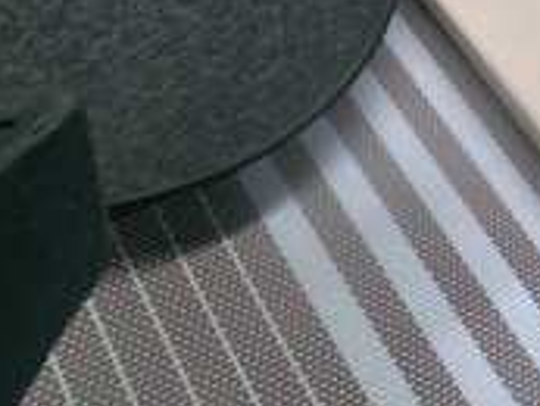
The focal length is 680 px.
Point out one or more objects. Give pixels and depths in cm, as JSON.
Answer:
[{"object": "striped placemat", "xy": [363, 404], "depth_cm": 17.3}]

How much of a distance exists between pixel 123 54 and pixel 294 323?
0.092 m

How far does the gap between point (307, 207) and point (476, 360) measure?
2.52 inches

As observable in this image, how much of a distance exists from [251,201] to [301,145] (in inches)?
0.95

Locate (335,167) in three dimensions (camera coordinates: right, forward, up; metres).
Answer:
(0.020, 0.204, 0.011)

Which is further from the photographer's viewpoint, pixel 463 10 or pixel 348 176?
pixel 463 10

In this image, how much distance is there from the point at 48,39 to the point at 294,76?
7.4 cm

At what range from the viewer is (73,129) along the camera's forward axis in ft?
0.271

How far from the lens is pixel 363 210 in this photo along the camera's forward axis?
198 mm

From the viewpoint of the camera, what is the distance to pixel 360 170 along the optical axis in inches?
8.02

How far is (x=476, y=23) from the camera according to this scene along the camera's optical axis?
0.750 ft

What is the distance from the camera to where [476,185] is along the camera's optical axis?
201 millimetres

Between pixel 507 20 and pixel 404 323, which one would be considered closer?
pixel 404 323

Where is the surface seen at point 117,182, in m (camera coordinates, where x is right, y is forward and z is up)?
(-0.037, 0.179, 0.005)

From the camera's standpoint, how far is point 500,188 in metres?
0.200

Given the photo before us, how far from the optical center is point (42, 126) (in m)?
0.079

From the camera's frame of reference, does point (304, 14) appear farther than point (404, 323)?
Yes

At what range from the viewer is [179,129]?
0.187 m
